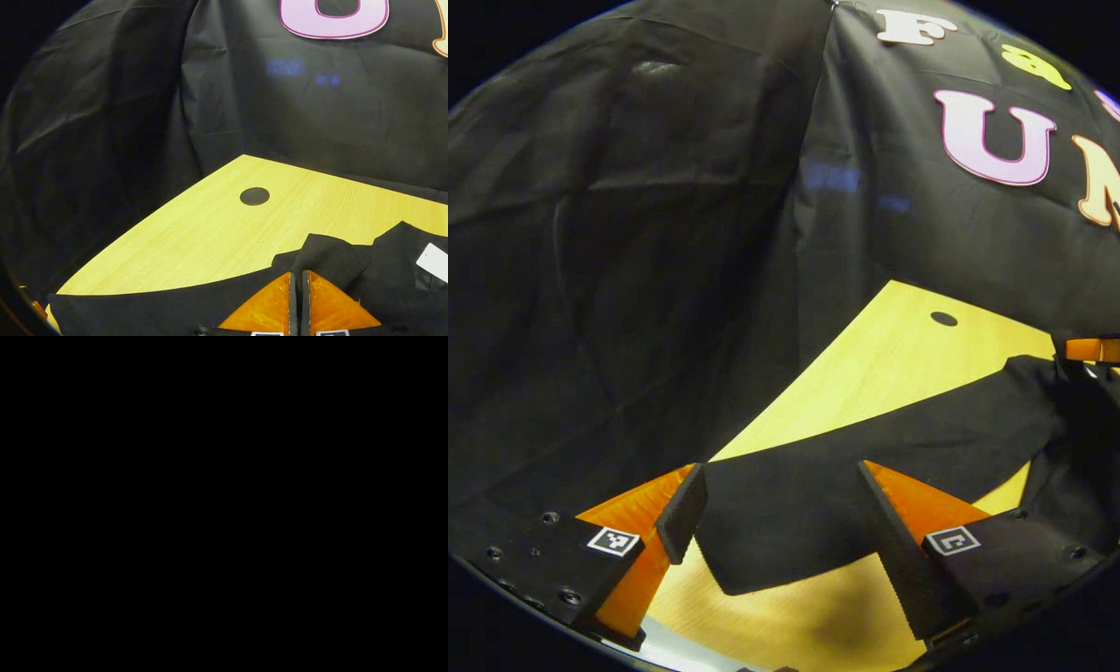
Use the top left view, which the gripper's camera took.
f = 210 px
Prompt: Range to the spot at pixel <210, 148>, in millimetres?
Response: about 800 millimetres

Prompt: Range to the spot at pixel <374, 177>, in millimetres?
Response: about 417 millimetres

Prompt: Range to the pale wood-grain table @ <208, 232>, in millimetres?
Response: about 285 millimetres

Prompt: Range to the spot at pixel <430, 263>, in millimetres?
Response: about 142 millimetres

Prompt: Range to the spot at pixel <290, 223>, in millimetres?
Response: about 280 millimetres

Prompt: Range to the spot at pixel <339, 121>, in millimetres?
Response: about 432 millimetres

